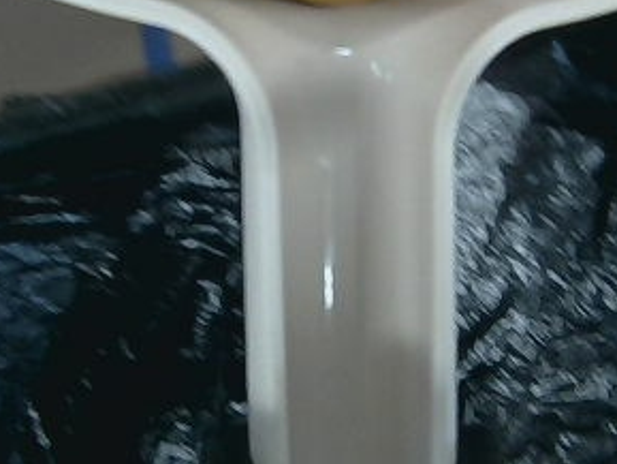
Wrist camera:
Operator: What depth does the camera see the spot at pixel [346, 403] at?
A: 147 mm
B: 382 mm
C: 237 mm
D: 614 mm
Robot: A: 147 mm
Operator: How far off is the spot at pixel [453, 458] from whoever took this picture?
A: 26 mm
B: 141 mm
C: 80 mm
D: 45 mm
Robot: B: 141 mm
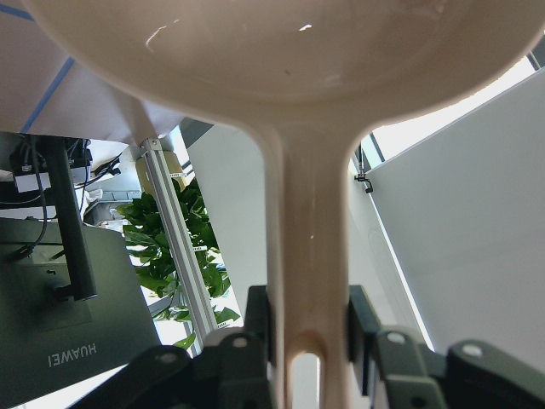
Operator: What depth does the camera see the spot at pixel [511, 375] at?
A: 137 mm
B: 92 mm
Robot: B: 92 mm
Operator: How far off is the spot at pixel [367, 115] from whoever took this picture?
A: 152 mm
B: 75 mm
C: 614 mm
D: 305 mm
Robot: A: 152 mm
